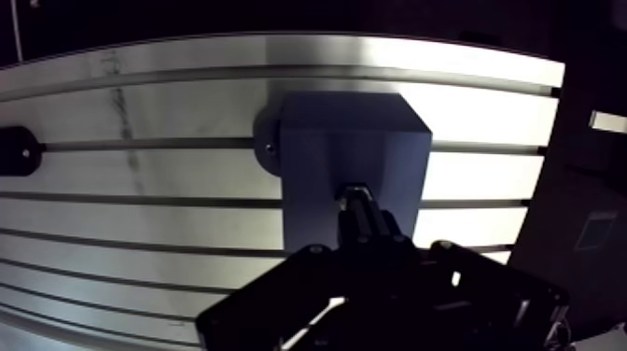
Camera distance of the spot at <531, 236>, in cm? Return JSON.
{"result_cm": 148.5}
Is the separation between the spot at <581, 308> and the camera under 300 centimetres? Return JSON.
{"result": true}
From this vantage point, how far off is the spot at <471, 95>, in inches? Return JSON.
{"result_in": 8.8}
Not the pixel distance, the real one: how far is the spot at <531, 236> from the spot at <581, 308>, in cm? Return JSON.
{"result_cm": 104.2}
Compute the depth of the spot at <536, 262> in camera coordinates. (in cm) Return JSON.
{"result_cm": 156.9}
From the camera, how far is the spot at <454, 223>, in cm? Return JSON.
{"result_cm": 27.7}
